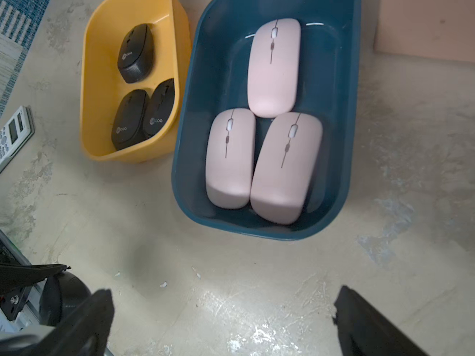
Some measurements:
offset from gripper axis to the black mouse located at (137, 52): 13.4 centimetres left; 7.4 centimetres up
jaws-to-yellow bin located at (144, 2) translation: 12.4 centimetres left; 13.7 centimetres up; 37.6 centimetres forward
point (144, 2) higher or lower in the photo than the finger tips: higher
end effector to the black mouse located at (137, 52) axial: 34.2 centimetres
